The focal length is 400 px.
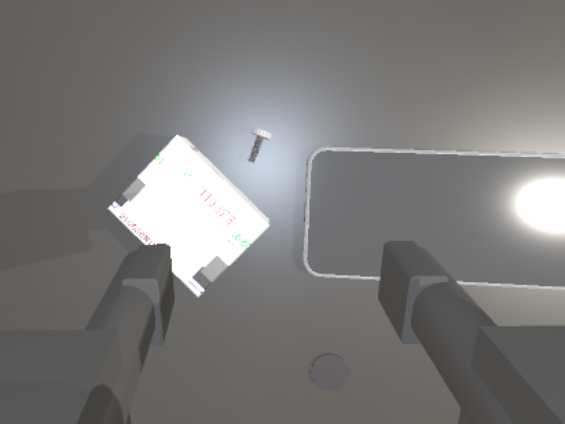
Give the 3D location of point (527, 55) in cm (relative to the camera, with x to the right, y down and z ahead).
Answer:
(13.7, -9.0, 24.2)

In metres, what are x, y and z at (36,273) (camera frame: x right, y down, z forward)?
(-0.157, 0.039, 0.241)

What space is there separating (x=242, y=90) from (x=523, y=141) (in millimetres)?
165

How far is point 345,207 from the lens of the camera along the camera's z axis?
0.781ft

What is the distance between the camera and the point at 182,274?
0.216 meters

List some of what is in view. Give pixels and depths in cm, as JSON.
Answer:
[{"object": "box", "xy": [190, 214], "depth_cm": 21.2}, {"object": "bolt", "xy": [259, 142], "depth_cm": 23.2}, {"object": "phone", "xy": [450, 214], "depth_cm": 24.1}]

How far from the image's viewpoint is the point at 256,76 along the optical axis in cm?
23.5

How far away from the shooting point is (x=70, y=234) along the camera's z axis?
240 millimetres

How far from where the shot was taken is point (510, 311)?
0.258 meters

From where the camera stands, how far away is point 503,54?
241 mm

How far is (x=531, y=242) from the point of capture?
0.245 metres

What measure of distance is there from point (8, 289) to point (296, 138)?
20.6 cm

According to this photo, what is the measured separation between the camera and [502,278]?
247mm

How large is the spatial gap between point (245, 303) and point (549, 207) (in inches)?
7.13

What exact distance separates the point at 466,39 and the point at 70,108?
23.8 cm
